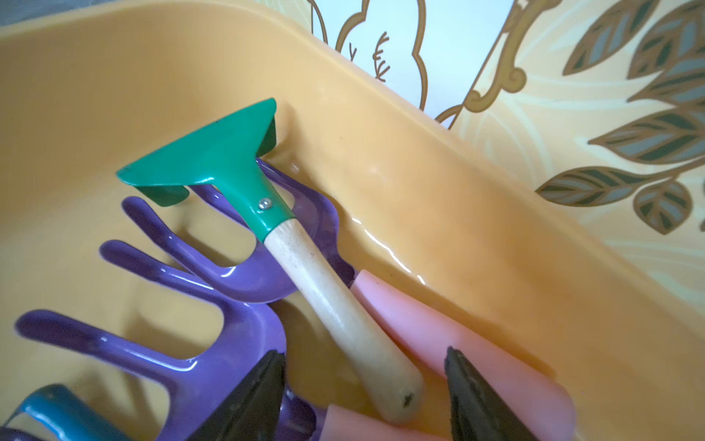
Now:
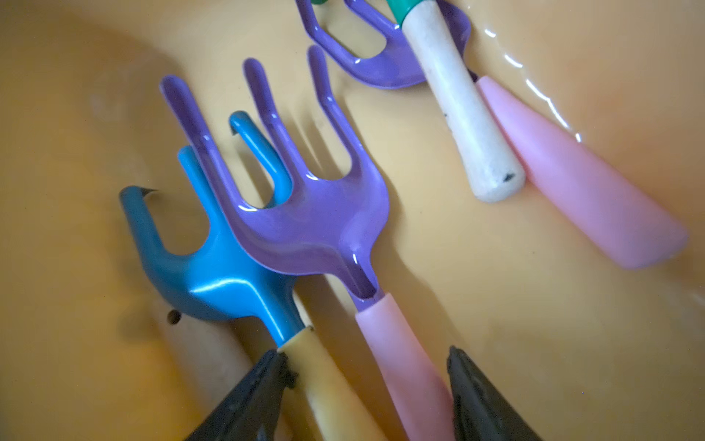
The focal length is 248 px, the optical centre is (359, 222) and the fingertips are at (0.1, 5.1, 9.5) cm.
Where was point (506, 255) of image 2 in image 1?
out of view
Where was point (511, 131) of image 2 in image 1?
[398, 326]
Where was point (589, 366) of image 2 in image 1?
out of view
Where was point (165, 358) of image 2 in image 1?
out of view
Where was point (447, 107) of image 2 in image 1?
[326, 322]
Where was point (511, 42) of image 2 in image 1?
[376, 229]
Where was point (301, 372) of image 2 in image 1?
out of view
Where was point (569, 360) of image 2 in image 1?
out of view
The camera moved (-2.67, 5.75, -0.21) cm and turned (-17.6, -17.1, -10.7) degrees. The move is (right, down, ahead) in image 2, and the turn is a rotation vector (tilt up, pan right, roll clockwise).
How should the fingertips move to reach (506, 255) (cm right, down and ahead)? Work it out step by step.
In image 1: out of view, so can't triangulate
Estimated depth ≈ 11.9 cm
Right of the camera = (x − centre x) × depth / focal length = (506 − 359) × 11.9 / 248 = 7.1 cm
Down from the camera = (y − centre y) × depth / focal length = (255 − 222) × 11.9 / 248 = 1.6 cm
Offset = (right, down, depth) − fingertips = (7.1, 1.6, 11.9) − (0.1, 5.1, 9.5) = (7.0, -3.5, 2.4) cm
Between the fingers? no
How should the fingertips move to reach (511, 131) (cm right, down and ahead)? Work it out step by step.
In image 1: (398, 326)
Lens distortion: small, but non-square pixels can throw off triangulation
Estimated depth ≈ 11.5 cm
Right of the camera ≈ 7.0 cm
Down from the camera ≈ -3.9 cm
Offset = (right, down, depth) − fingertips = (7.0, -3.9, 11.5) − (0.1, 5.1, 9.5) = (6.9, -9.0, 2.0) cm
Between the fingers? no
